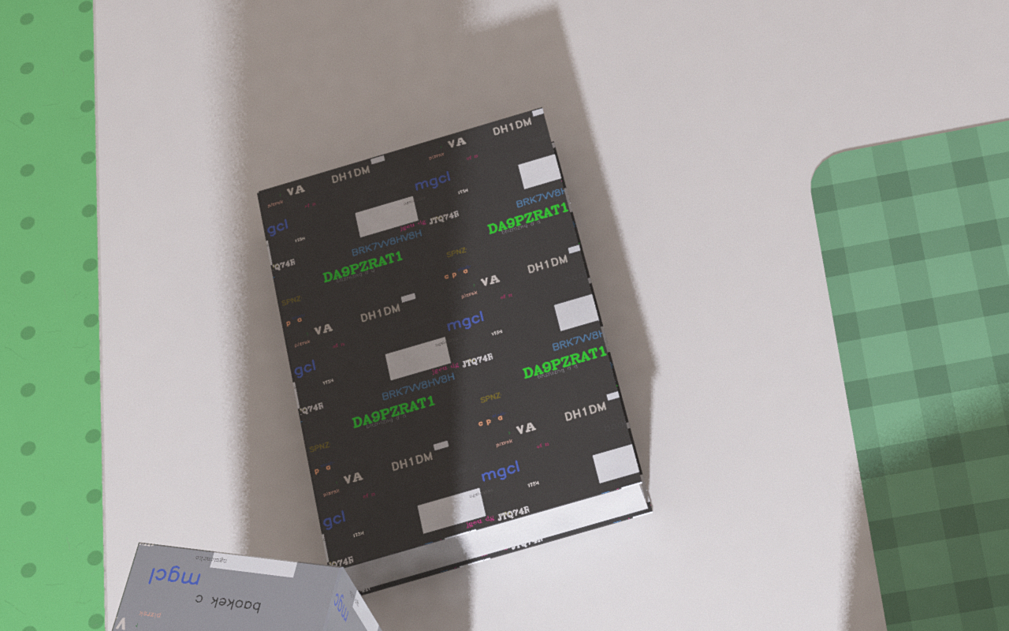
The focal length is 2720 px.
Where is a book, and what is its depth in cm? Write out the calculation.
Pixel: (448, 355)
Endpoints: (294, 393), (599, 311)
Apparent span = sqrt((599 - 294)^2 + (393 - 311)^2) = 316 px
True span ≈ 12.9 cm
Distance from the camera = focal length * true span / apparent span = 2720 * 12.9 / 316 = 111.0 cm
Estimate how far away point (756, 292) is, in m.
1.120
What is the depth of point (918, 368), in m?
1.086
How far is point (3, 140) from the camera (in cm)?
221.4
